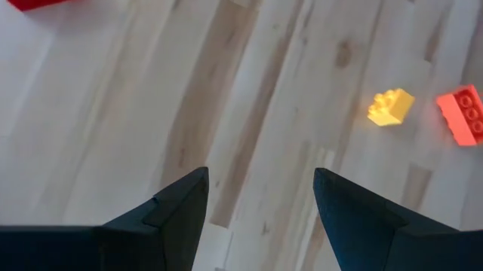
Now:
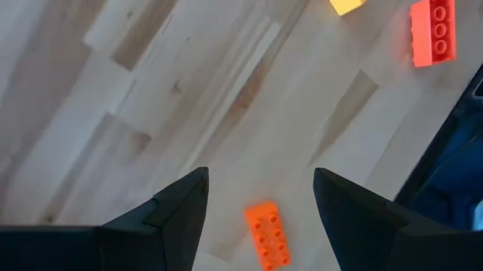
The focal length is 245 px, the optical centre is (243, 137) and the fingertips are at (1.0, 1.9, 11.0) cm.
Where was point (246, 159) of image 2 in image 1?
out of view
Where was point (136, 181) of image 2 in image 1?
out of view
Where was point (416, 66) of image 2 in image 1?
[460, 145]
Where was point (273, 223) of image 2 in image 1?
out of view
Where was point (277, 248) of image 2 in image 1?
out of view
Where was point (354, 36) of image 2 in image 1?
[396, 137]
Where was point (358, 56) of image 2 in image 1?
[406, 151]
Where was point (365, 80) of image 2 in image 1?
[418, 170]
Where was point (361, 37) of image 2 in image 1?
[403, 138]
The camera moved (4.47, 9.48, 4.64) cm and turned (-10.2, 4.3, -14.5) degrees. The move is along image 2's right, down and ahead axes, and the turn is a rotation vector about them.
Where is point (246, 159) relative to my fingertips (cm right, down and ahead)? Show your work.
Same point in image 1: out of view, so can't triangulate
Depth by eye ~ 24.5 cm
Right of the camera = (x - centre x) * depth / focal length = (246 - 243) * 24.5 / 245 = 0.3 cm
Down from the camera = (y - centre y) * depth / focal length = (159 - 137) * 24.5 / 245 = 2.2 cm
Offset = (right, down, depth) - fingertips = (0.3, 2.2, 24.5) - (1.0, 1.9, 11.0) = (-0.7, 0.3, 13.5) cm
Is that point where the fingertips would close? no
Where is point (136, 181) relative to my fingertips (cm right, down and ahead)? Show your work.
Same point in image 1: out of view, so can't triangulate
Depth by eye ~ 22.6 cm
Right of the camera = (x - centre x) * depth / focal length = (136 - 243) * 22.6 / 245 = -9.9 cm
Down from the camera = (y - centre y) * depth / focal length = (181 - 137) * 22.6 / 245 = 4.1 cm
Offset = (right, down, depth) - fingertips = (-9.9, 4.1, 22.6) - (1.0, 1.9, 11.0) = (-10.9, 2.2, 11.6) cm
Is that point where the fingertips would close? no
